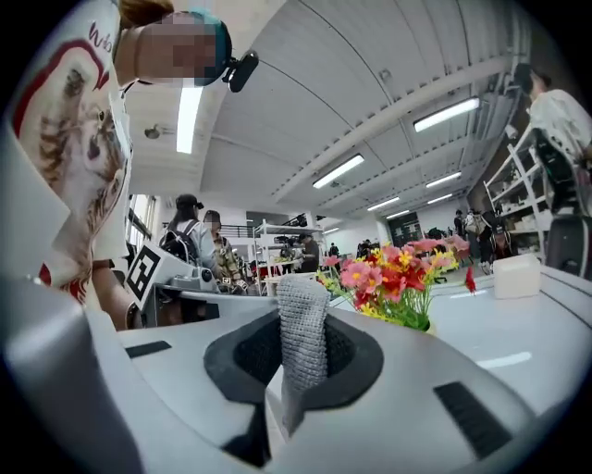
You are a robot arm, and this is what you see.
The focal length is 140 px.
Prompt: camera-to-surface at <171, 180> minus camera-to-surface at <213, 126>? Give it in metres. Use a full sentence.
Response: Depth-wise, the surface at <171, 180> exceeds the surface at <213, 126> by 1.0 metres.

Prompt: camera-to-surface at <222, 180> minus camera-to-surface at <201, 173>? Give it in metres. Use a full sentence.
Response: Depth-wise, the surface at <222, 180> exceeds the surface at <201, 173> by 0.7 metres.

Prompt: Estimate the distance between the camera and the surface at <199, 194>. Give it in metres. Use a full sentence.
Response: The distance between the lens and the surface at <199, 194> is 3.0 metres.

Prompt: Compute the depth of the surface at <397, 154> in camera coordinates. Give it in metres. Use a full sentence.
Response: Seen from the camera, the surface at <397, 154> lies at a depth of 2.6 metres.

